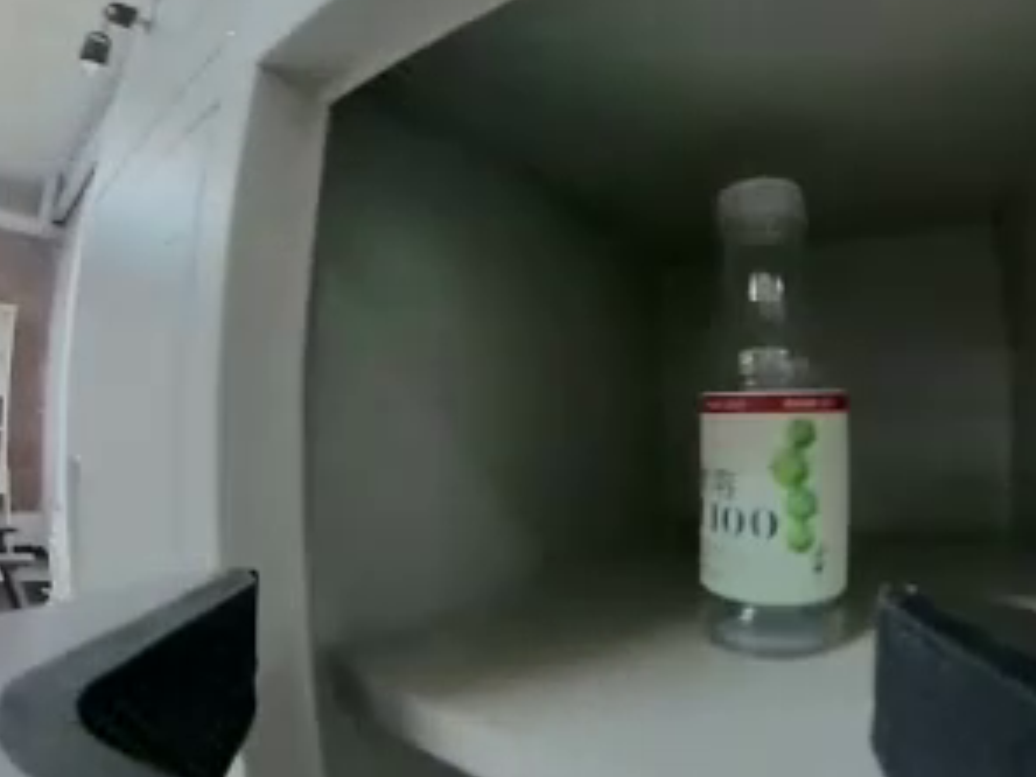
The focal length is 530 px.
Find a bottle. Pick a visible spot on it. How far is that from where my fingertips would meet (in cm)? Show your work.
Where the fingertips would meet: pixel (518, 579), depth ~ 10.7 cm
Bottle: pixel (771, 425), depth ~ 18.9 cm
Ahead = object depth - fingertip depth = 18.9 - 10.7 = 8.2 cm
Right of the fingertips ~ 9.0 cm
Down from the fingertips ~ -1.8 cm
Total distance = sqrt(ahead**2 + right**2 + down**2) = sqrt(8.2**2 + 9.0**2 + (-1.8)**2) = 12.3 cm
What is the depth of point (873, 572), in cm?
26.8
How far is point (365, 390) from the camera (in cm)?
20.6
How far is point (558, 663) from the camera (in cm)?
18.3
